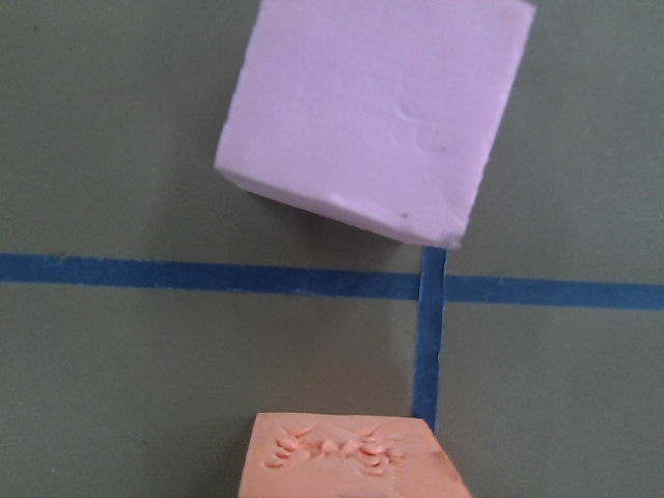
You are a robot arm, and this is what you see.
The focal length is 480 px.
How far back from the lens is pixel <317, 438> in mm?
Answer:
148 millimetres
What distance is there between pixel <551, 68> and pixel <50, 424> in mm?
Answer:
222 millimetres
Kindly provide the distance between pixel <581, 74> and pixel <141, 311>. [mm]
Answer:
182 millimetres
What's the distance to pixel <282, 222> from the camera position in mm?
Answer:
173 millimetres
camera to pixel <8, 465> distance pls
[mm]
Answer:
170 millimetres
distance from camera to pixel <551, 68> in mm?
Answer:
177 millimetres
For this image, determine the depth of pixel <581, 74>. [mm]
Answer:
178 millimetres
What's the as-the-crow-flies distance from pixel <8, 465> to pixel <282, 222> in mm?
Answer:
130 millimetres
